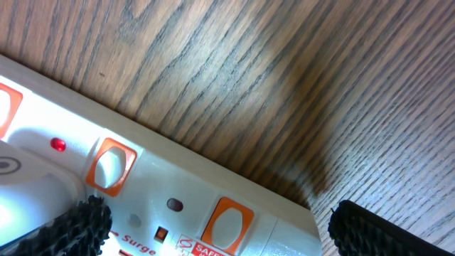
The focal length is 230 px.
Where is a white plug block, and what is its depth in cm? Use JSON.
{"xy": [111, 163], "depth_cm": 9.3}
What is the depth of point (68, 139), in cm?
9.3
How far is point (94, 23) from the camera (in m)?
0.101
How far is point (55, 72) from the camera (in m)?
0.111
